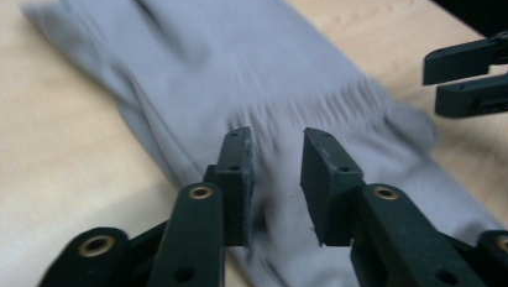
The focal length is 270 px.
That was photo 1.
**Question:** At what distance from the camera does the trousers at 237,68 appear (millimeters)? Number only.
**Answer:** 212

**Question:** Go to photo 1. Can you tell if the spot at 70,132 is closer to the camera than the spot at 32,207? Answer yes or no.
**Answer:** No

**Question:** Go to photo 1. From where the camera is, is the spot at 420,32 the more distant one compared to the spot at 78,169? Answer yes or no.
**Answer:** Yes

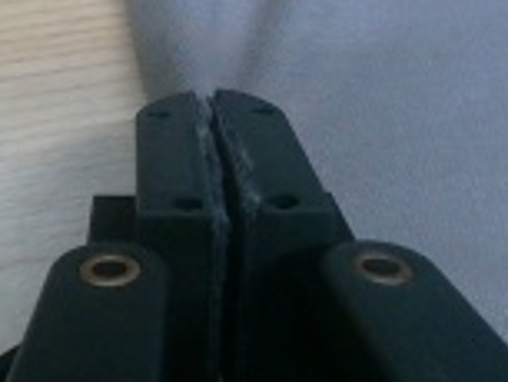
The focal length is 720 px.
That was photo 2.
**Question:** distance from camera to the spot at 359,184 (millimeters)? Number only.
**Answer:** 104

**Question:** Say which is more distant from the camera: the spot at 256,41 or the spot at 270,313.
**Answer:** spot at 256,41

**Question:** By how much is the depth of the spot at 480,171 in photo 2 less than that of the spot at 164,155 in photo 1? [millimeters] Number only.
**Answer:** 50

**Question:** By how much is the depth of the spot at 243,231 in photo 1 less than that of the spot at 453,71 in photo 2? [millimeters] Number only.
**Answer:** 37

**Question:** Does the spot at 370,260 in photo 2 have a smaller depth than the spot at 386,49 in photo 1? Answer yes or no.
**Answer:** Yes

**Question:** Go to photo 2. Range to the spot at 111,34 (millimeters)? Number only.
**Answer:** 122

